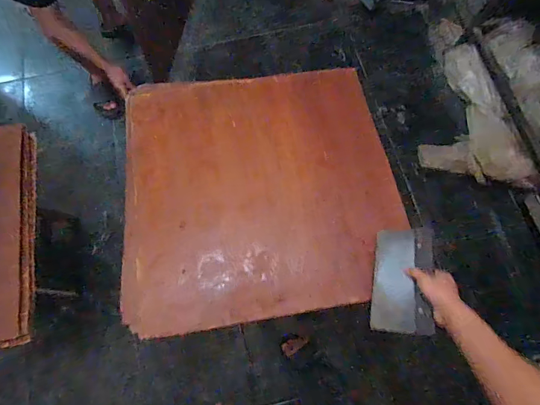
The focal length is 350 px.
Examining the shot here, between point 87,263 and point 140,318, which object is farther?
point 87,263

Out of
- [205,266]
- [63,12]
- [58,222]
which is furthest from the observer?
[58,222]

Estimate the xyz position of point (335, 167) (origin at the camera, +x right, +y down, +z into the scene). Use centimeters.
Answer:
(15.1, -8.2, 81.2)

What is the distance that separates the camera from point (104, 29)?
4.100 feet

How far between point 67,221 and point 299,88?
1.108 metres

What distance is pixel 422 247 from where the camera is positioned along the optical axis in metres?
0.670

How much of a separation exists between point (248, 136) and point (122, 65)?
0.849 m

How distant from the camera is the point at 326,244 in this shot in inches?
29.12

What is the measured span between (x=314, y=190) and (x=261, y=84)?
30.8 cm

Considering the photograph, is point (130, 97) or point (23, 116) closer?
point (130, 97)

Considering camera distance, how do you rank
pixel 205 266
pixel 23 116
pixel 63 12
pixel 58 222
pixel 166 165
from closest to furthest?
1. pixel 205 266
2. pixel 166 165
3. pixel 63 12
4. pixel 58 222
5. pixel 23 116

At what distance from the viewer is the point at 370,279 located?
690 mm

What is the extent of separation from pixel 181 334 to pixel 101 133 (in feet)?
3.978

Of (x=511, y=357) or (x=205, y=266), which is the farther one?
(x=205, y=266)

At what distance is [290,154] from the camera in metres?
0.821

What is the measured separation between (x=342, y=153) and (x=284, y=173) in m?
0.145

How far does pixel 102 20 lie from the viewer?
1232mm

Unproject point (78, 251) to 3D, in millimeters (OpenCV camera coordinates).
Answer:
(-811, 206, 1426)

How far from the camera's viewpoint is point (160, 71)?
143.8 centimetres

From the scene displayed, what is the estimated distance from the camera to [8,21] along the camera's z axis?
5.558 feet

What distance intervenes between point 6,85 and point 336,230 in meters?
1.766

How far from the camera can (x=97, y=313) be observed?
1427 mm

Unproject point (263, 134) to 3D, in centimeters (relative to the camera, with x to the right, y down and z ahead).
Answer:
(-1.7, -16.4, 83.0)
